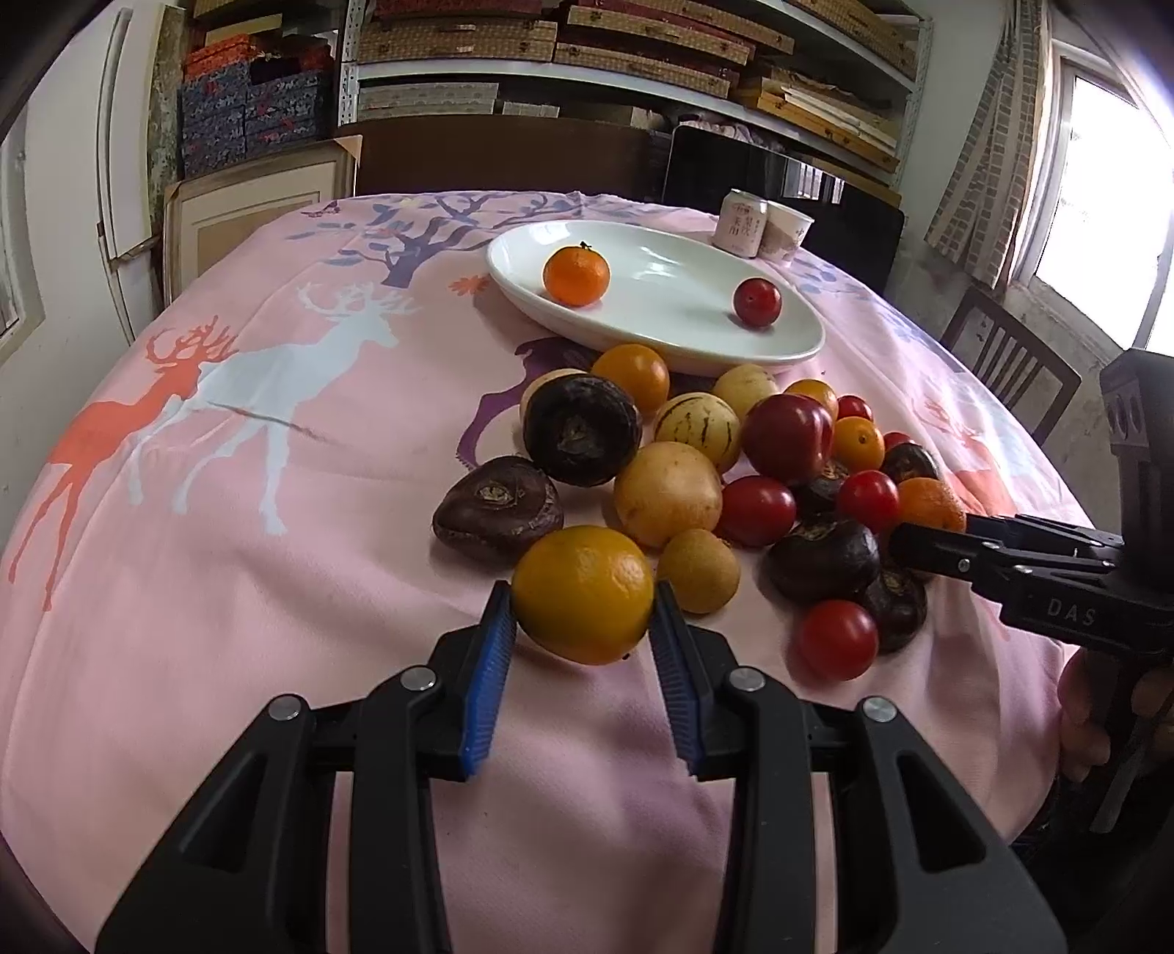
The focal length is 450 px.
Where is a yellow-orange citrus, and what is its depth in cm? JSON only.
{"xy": [581, 593], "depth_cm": 10.5}
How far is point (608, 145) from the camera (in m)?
1.01
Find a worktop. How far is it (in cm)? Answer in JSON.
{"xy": [220, 587], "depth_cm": 11.4}
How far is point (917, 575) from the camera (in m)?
0.16
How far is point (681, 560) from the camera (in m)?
0.14
